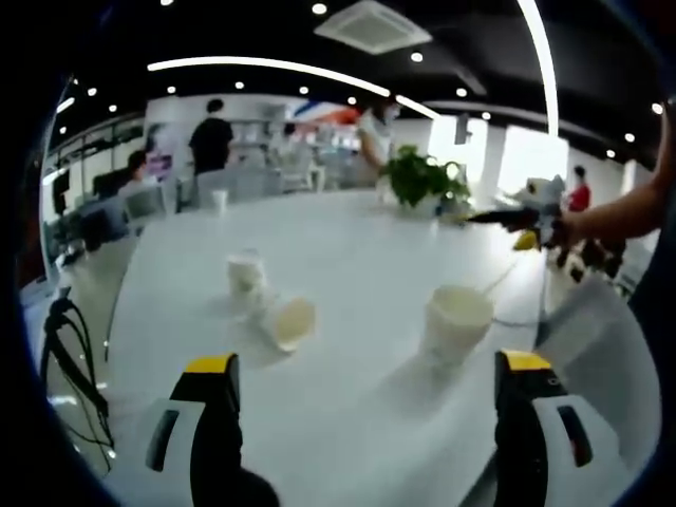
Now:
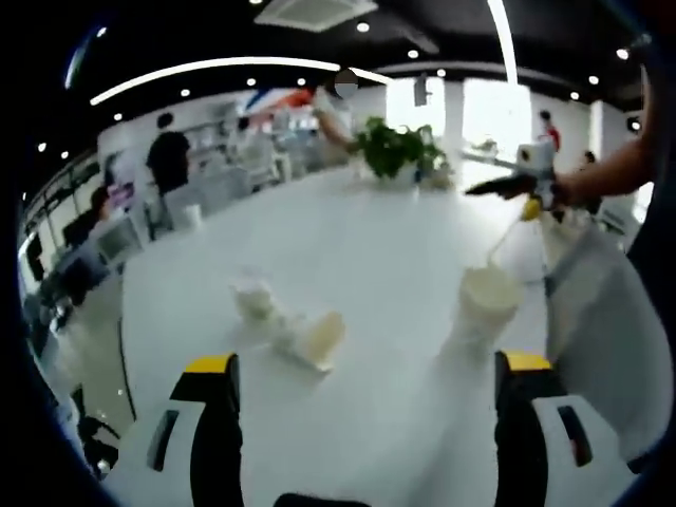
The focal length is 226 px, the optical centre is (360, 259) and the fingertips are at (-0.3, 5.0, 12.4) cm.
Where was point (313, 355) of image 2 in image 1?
[278, 334]
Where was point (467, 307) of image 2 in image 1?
[435, 324]
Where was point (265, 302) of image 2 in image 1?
[253, 278]
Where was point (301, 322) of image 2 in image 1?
[274, 301]
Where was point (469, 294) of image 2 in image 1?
[438, 311]
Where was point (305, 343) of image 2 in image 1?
[273, 322]
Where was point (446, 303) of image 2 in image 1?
[418, 321]
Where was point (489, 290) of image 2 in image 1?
[462, 310]
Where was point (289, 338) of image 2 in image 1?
[261, 314]
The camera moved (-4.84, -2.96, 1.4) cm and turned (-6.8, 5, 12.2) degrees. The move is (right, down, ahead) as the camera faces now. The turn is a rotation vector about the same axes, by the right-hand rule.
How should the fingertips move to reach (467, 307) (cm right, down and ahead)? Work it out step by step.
Same point in image 1: (435, 324)
Lens distortion: too large to triangulate
Depth by eye ≈ 21.2 cm
Right of the camera ≈ 11.1 cm
Down from the camera ≈ 5.0 cm
From the fingertips = (right, down, depth) - fingertips = (11.1, 5.0, 21.2) - (-0.3, 5.0, 12.4) = (11.4, 0.0, 8.8) cm
Would closing now pinch that exact spot? no
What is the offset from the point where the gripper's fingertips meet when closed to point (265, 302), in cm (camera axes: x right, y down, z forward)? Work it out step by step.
Same point in image 1: (253, 278)
Lens distortion: small
Without the rotation = (253, 278) rotated by (6.8, -5, -12.2) degrees = (233, 277)
Parallax in x = 233 - 265 = -32 px
Pixels from centre = 233 - 360 = -127 px
Depth = (focal length * move right - pixels from centre * move ahead) / parallax = (226 * (-4.84) - (-127) * 1.4) / (-32) = (-1093.84 - (-177.8)) / (-32) = -916.04 / (-32) = 28.6 cm
Right of the camera ≈ -13.0 cm
Down from the camera ≈ 5.9 cm
From the fingertips = (right, down, depth) - fingertips = (-13.0, 5.9, 28.6) - (-0.3, 5.0, 12.4) = (-12.7, 0.9, 16.2) cm
Would closing now pinch that exact spot? no
